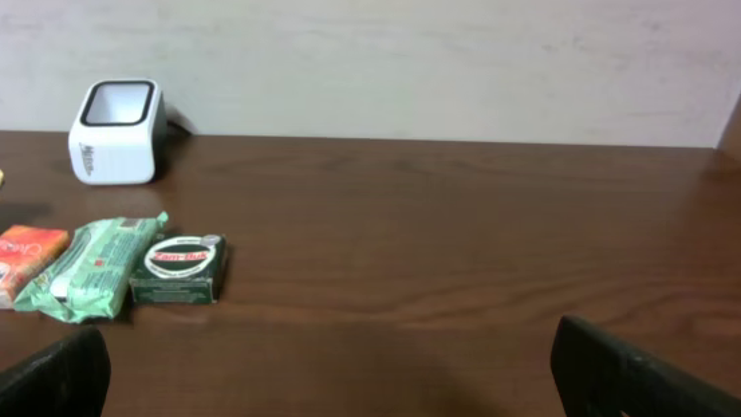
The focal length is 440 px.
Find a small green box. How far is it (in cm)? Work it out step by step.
Pixel: (176, 275)
Endpoints: (134, 269), (223, 269)
Apparent span = 223 - 134 = 89 px
True span ~ 6.5 cm
Distance = focal length * true span / apparent span = 440 * 6.5 / 89 = 32.1 cm
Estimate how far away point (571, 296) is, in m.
0.345
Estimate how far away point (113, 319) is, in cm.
31.6
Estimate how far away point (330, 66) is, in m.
0.565
